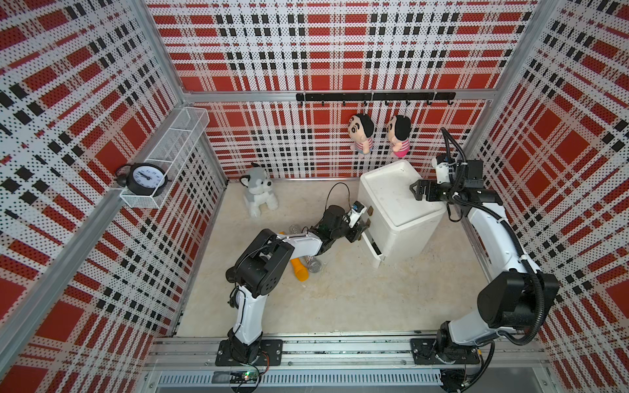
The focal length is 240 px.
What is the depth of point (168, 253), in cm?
85.0
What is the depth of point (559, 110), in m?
0.697
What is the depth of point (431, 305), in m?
0.852
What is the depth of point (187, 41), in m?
0.787
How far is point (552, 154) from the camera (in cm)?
71.3
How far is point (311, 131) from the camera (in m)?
1.072
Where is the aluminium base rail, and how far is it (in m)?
(310, 361), 0.740 m
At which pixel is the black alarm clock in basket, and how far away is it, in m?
(145, 178), 0.649 m
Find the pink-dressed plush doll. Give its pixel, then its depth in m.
(398, 128), 0.937 m
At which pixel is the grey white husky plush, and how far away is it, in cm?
(257, 195), 102.7 cm
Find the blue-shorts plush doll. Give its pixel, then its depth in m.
(361, 127), 0.930 m
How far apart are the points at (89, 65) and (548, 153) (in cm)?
126.1
